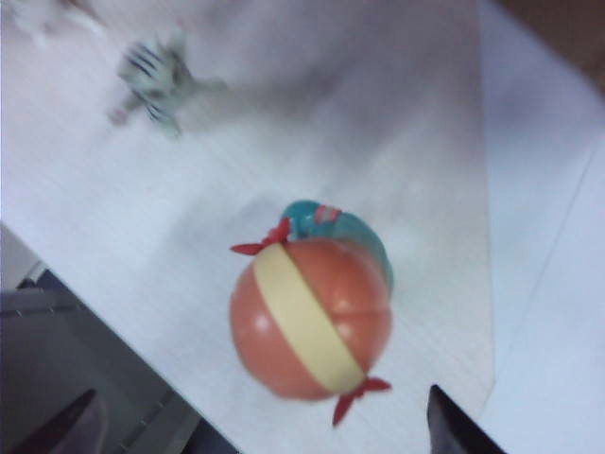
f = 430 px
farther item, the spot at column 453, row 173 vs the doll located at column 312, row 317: spot at column 453, row 173
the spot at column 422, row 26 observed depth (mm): 193
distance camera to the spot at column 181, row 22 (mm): 200
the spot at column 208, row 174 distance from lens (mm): 196
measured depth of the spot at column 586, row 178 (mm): 186
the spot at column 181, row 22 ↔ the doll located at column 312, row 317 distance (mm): 165
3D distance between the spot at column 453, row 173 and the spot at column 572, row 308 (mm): 76
